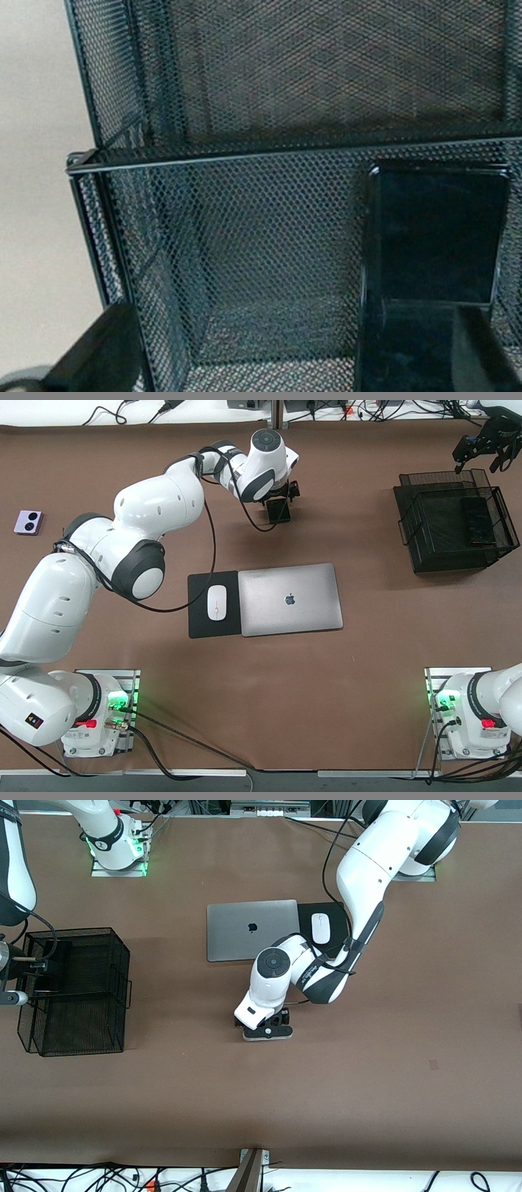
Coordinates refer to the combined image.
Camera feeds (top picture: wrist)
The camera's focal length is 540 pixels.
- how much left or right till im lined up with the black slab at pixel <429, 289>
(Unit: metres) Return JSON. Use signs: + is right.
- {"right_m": 0.060}
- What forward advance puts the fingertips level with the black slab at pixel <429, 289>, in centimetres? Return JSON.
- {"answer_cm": 11.1}
